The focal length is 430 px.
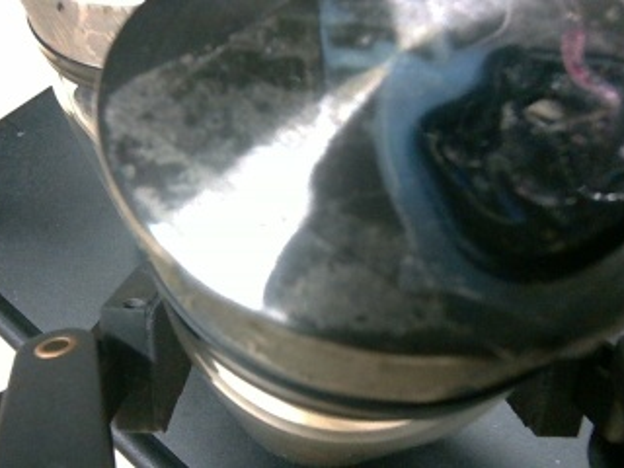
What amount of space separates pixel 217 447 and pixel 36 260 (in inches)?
5.10

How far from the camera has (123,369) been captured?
2.86 inches

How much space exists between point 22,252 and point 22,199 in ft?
0.108

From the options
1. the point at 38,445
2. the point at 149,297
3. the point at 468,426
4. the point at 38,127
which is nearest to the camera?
the point at 38,445

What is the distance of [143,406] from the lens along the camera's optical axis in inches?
2.90

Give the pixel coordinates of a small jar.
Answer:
[387, 195]

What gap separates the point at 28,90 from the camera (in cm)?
26.0

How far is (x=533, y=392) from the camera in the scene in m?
0.078

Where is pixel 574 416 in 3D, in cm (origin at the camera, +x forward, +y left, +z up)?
(7.7, -4.6, -3.2)

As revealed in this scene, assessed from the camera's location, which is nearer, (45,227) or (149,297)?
(149,297)

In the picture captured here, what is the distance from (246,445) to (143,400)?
11.7 centimetres

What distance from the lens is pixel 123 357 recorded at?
72 millimetres

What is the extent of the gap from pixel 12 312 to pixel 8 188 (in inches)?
2.97

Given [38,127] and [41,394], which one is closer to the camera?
[41,394]

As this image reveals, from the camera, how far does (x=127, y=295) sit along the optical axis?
0.249 feet

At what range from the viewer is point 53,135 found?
246mm

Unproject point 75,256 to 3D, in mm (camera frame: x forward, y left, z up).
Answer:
(210, 120, -11)

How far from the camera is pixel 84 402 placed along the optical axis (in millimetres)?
56
